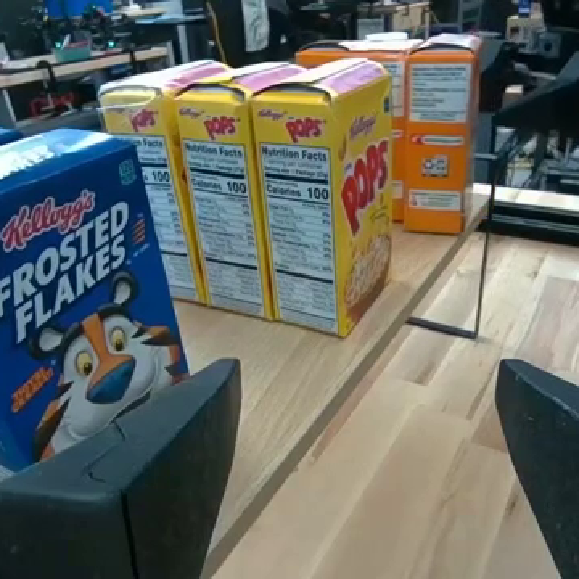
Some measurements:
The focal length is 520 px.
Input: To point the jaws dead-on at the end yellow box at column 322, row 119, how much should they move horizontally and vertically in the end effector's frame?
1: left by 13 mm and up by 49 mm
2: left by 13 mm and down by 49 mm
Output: 1
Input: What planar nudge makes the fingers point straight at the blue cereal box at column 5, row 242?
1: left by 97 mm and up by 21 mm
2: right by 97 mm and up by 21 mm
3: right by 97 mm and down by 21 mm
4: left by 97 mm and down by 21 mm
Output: 1
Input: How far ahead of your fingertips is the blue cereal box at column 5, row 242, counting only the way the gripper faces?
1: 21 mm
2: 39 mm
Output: 2
